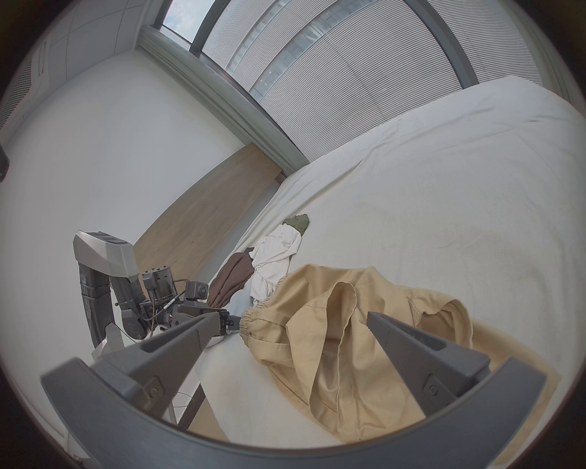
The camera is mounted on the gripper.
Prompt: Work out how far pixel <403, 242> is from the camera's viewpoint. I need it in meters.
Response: Approximately 0.24 meters.

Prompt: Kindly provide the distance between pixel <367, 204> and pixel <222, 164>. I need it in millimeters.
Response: Approximately 1103 millimeters.

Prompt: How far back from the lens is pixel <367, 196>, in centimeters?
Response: Approximately 40 centimeters.

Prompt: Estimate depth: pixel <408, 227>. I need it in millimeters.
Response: Approximately 247 millimeters.

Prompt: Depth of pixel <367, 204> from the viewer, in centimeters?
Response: Approximately 38 centimeters.

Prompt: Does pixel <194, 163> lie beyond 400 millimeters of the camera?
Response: Yes.

